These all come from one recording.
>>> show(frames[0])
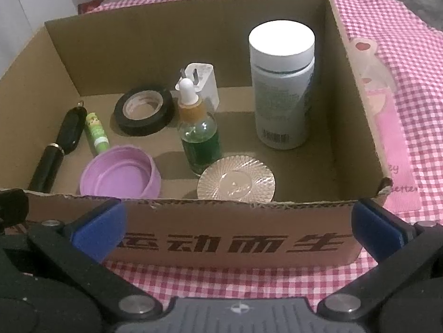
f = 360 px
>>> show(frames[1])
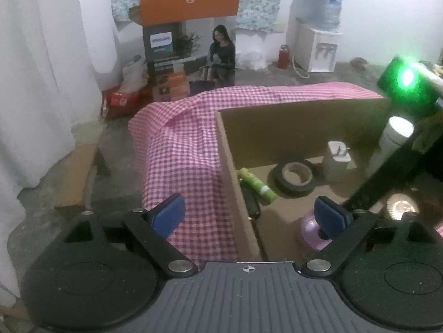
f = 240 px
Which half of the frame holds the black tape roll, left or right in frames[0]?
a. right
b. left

b

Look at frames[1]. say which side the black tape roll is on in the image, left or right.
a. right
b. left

a

